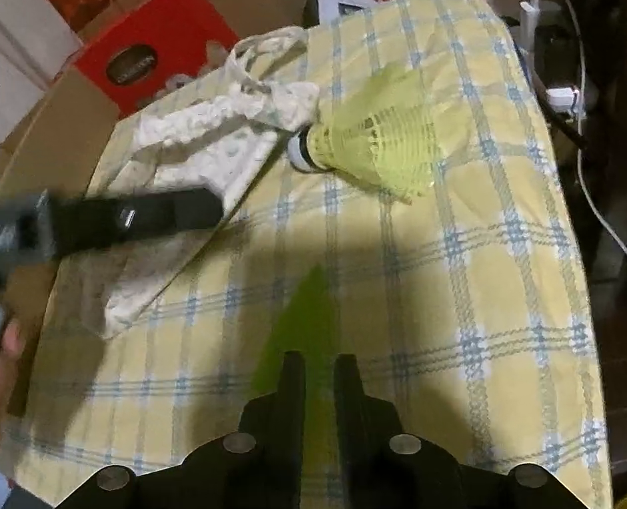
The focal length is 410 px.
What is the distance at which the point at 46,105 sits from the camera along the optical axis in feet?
1.11

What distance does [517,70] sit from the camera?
0.21 metres

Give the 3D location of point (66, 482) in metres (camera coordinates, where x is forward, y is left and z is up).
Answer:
(0.207, 0.166, -0.153)

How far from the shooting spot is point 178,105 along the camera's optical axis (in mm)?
366

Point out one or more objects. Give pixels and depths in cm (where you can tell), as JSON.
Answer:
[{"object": "yellow-green shuttlecock", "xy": [378, 134]}, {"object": "white drawstring bag", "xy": [205, 147], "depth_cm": 26.8}, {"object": "flat green pointed strip", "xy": [312, 308], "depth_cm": 18.9}, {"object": "yellow checked tablecloth", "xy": [492, 281], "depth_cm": 15.2}]

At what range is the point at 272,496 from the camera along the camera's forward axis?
6.8 cm

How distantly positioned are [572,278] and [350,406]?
4.79 inches

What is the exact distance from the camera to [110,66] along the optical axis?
0.61 meters

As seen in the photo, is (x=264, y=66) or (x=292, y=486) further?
(x=264, y=66)

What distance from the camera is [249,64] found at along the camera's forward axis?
1.079 ft

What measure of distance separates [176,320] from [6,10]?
2.455 feet

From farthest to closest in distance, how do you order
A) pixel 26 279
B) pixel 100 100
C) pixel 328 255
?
1. pixel 100 100
2. pixel 26 279
3. pixel 328 255

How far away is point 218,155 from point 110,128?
0.842ft

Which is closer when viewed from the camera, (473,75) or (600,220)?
(473,75)

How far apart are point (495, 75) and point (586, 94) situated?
274 millimetres

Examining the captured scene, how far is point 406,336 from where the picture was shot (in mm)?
161

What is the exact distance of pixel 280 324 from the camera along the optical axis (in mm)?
193

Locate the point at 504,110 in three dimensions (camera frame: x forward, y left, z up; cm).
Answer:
(19.1, -10.1, 7.7)
